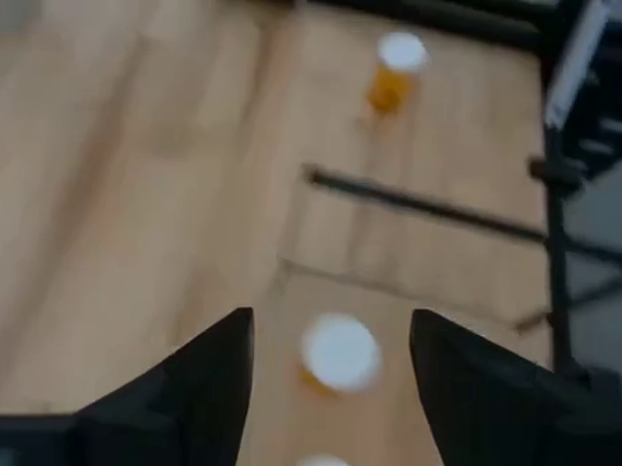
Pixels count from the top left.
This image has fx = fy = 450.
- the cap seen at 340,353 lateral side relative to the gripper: right
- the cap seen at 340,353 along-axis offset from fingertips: 5.8in
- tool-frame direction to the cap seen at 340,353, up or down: down
